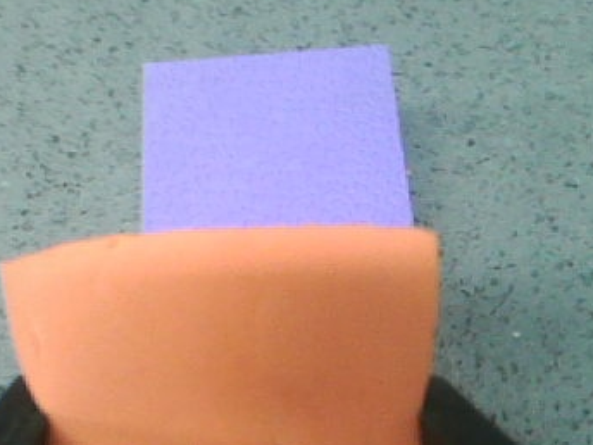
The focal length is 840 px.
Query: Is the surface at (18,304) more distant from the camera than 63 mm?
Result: yes
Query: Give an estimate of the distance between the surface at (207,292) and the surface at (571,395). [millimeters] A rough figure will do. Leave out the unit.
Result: 154
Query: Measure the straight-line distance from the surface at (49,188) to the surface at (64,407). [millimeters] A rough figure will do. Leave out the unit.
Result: 167
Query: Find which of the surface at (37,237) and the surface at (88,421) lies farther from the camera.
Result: surface at (37,237)
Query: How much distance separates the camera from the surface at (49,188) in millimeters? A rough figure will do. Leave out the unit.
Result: 260
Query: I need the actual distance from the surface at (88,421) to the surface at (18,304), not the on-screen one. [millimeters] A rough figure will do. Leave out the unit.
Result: 18
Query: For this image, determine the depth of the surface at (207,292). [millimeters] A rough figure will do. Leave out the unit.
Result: 105
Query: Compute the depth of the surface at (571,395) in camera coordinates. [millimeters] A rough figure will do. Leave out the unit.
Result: 229
